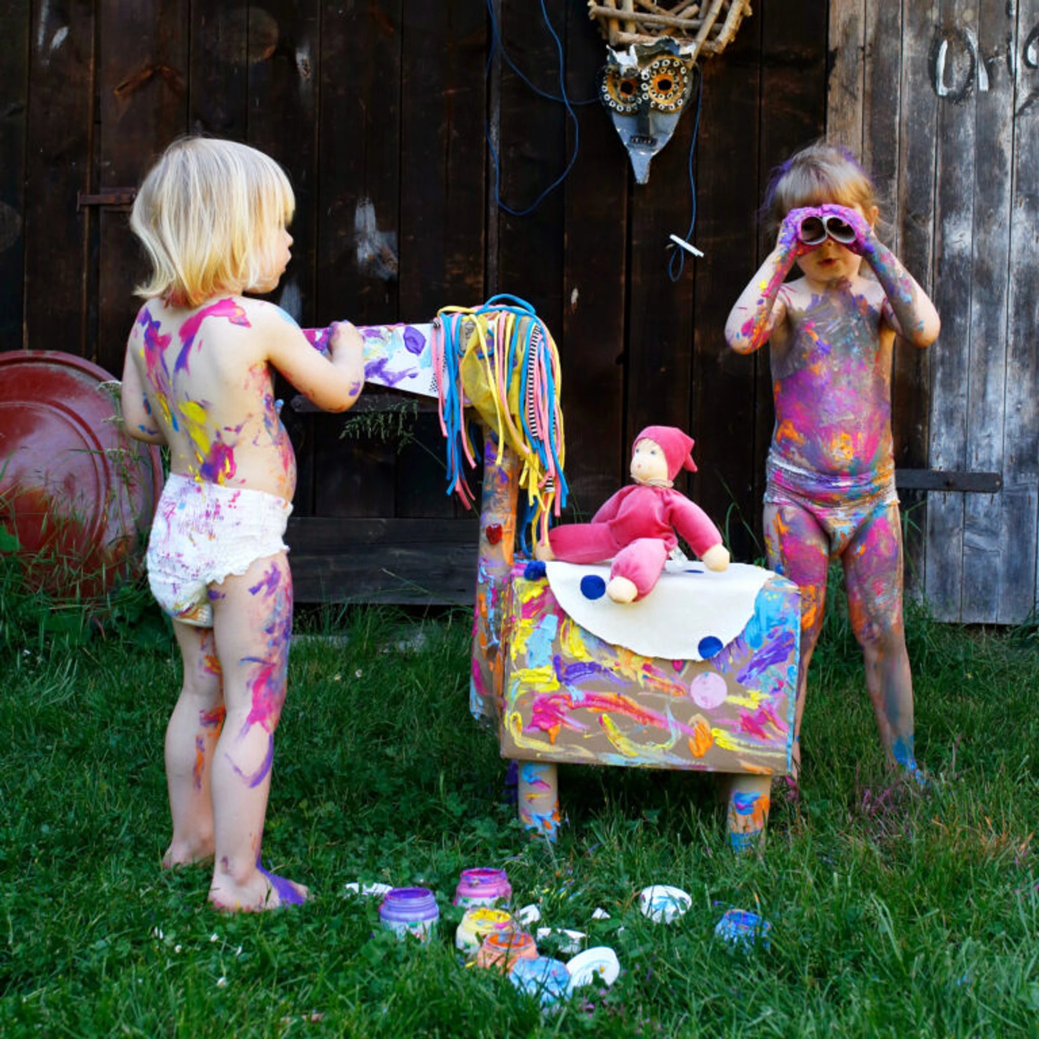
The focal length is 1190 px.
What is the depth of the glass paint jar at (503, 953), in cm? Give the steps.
Edge pixels: (476, 955), (538, 955)
True size ~ 10.2 cm
Apparent size = 538 - 476 = 62 px
Distance from the camera = focal length * true size / apparent size = 1190 * 10.2 / 62 = 195.8 cm
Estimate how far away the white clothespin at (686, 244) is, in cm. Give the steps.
Edge pixels: (669, 235), (703, 257)
True size ~ 15.0 cm
Apparent size = sqrt((703 - 669)**2 + (257 - 235)**2) = 40 px
Distance from the camera = focal length * true size / apparent size = 1190 * 15.0 / 40 = 446.2 cm
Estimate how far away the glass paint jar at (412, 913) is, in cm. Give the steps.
Edge pixels: (379, 913), (439, 913)
True size ~ 10.6 cm
Apparent size = 439 - 379 = 60 px
Distance from the camera = focal length * true size / apparent size = 1190 * 10.6 / 60 = 210.2 cm
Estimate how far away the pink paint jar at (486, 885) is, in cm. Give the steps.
Edge pixels: (456, 888), (511, 888)
True size ~ 10.3 cm
Apparent size = 511 - 456 = 55 px
Distance from the camera = focal length * true size / apparent size = 1190 * 10.3 / 55 = 222.9 cm
